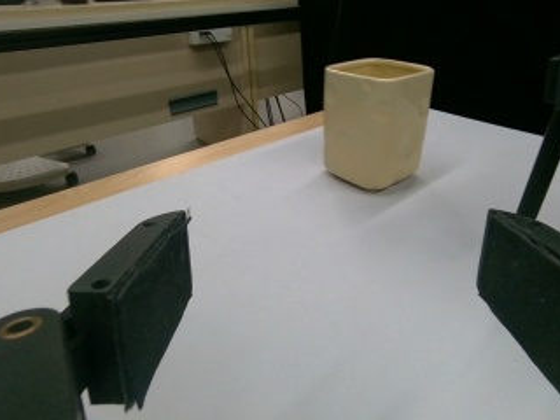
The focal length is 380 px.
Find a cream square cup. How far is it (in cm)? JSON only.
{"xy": [377, 123], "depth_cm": 33.2}
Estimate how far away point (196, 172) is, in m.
0.423
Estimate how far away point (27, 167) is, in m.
1.613
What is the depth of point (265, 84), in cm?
165.2
